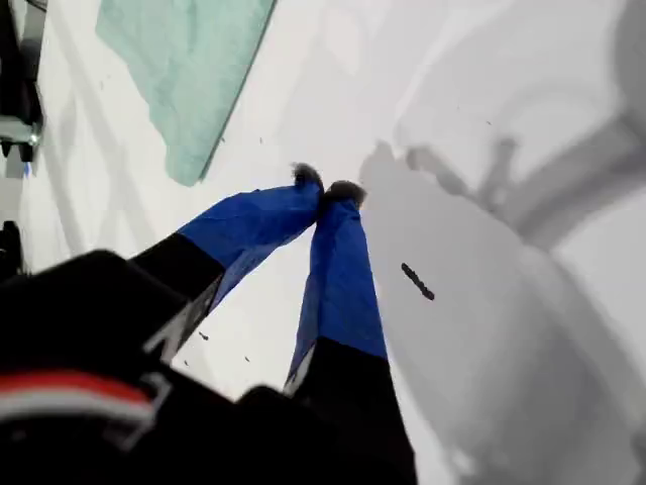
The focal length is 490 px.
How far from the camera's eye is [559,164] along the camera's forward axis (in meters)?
0.14

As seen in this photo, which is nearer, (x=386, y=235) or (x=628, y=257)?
(x=628, y=257)

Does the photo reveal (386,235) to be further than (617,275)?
Yes

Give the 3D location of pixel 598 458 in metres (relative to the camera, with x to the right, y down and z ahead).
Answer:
(0.078, 0.061, 0.141)

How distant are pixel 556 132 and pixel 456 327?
0.234ft

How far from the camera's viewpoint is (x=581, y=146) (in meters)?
0.13

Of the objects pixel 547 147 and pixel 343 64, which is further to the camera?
pixel 343 64

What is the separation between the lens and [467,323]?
0.17 metres

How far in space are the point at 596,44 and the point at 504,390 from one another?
10.5cm

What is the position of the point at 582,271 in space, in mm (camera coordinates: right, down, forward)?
(73, 8, 138)

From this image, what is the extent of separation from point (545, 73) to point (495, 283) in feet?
0.21

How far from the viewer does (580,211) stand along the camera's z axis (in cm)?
13.5

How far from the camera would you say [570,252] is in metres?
0.14

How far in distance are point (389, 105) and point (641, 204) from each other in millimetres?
88

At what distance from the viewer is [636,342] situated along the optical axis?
130 millimetres

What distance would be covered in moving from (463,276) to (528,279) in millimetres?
22

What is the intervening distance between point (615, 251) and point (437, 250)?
0.181 ft

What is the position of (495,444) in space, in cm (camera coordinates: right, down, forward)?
(5.9, 6.8, 16.8)

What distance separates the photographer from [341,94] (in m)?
0.20

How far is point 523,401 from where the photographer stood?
158 millimetres

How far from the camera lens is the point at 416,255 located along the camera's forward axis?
0.18 meters
